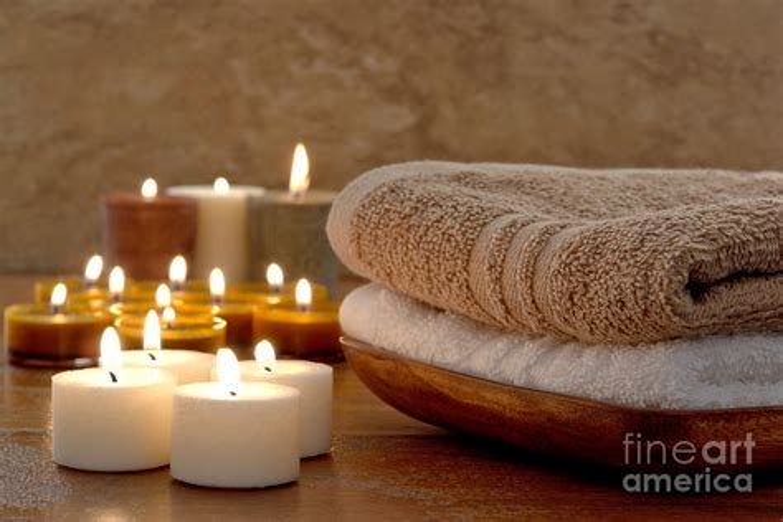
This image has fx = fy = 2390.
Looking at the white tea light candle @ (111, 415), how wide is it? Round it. 4 cm
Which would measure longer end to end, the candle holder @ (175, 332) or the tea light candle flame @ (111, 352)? The candle holder
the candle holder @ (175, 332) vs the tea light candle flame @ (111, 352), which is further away The candle holder
